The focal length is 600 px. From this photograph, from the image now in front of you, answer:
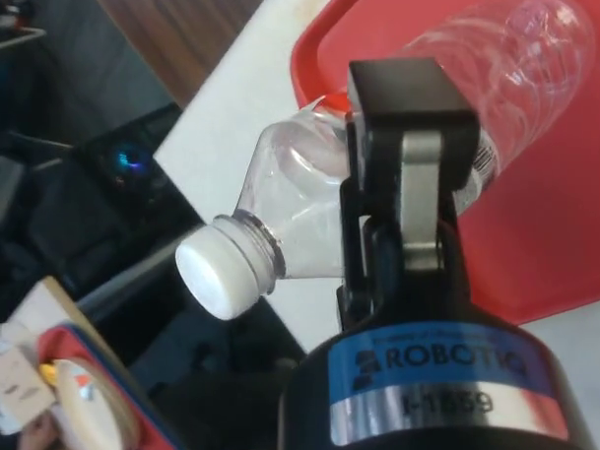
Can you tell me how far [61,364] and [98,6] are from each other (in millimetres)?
1088

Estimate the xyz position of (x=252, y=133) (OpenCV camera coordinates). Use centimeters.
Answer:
(-4.1, -8.0, 52.4)

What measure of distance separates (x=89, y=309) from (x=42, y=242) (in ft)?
1.304

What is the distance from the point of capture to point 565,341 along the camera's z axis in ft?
1.422

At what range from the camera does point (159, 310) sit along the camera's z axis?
6.452ft

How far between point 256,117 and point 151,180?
943 mm

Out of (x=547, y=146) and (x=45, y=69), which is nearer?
(x=547, y=146)

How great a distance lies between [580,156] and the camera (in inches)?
14.28

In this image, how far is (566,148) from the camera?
0.366 meters

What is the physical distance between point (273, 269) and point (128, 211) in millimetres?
1129

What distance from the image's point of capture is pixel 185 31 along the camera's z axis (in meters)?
0.556

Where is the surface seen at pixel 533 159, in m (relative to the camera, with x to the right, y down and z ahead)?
(0.148, -0.042, 0.383)

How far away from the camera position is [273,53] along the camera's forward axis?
1.545 feet

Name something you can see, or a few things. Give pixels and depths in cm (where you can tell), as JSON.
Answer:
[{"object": "bottle", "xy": [300, 205]}, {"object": "tray", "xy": [566, 235], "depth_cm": 39.2}]

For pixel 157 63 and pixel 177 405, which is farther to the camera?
pixel 177 405

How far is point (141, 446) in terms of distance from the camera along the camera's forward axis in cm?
115.3

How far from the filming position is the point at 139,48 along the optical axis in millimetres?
604

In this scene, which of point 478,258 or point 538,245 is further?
point 478,258
